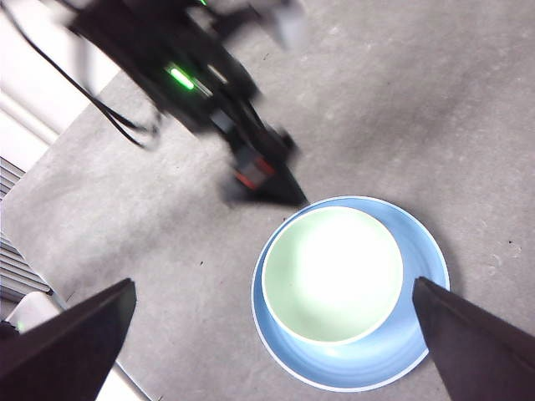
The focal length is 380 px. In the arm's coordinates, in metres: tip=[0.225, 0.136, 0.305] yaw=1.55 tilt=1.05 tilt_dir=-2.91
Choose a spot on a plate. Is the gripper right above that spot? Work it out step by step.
Plate: pixel (383, 341)
Going straight down, the gripper lands: below the picture
Error right in the picture ≈ -0.002 m
Error up in the picture ≈ 0.054 m
Picture right, in the arm's axes = (cos(yaw), sin(yaw)) = (cos(1.55), sin(1.55)) = (0.021, 1.000)
Picture up, in the arm's axes = (-sin(yaw), cos(yaw)) = (-1.000, 0.021)
Move = error right * picture right + error up * picture up = -0.002 * (0.021, 1.000) + 0.054 * (-1.000, 0.021) = (-0.054, -0.001) m
New position = tip + move = (0.225, 0.136) + (-0.054, -0.001) = (0.171, 0.135) m
Distance to move = sqrt((-0.054)^2 + (-0.001)^2) = 0.054 m
Lined up (within 0.02 m)? 0.054 >= 0.02, so no
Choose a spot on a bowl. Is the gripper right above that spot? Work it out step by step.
Bowl: pixel (332, 274)
Going straight down, the gripper lands: below the picture
Error right in the picture ≈ -0.043 m
Error up in the picture ≈ 0.126 m
Picture right, in the arm's axes = (cos(yaw), sin(yaw)) = (cos(1.55), sin(1.55)) = (0.021, 1.000)
Picture up, in the arm's axes = (-sin(yaw), cos(yaw)) = (-1.000, 0.021)
Move = error right * picture right + error up * picture up = -0.043 * (0.021, 1.000) + 0.126 * (-1.000, 0.021) = (-0.127, -0.040) m
New position = tip + move = (0.225, 0.136) + (-0.127, -0.040) = (0.098, 0.096) m
Distance to move = sqrt((-0.127)^2 + (-0.040)^2) = 0.133 m
Lined up (within 0.02 m)? 0.133 >= 0.02, so no
